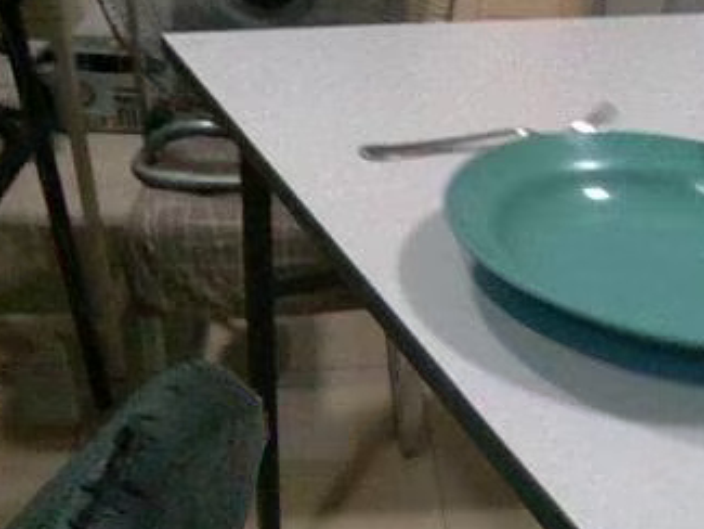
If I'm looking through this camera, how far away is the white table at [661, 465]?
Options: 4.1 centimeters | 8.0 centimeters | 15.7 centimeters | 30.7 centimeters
30.7 centimeters
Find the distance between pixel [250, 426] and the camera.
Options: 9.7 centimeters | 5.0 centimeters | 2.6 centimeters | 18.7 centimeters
9.7 centimeters
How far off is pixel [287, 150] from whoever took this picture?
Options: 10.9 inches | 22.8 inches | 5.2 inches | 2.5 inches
22.8 inches
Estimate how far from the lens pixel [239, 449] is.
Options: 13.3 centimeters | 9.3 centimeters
9.3 centimeters
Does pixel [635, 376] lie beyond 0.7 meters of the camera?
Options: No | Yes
No
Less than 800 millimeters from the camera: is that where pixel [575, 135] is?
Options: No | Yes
Yes
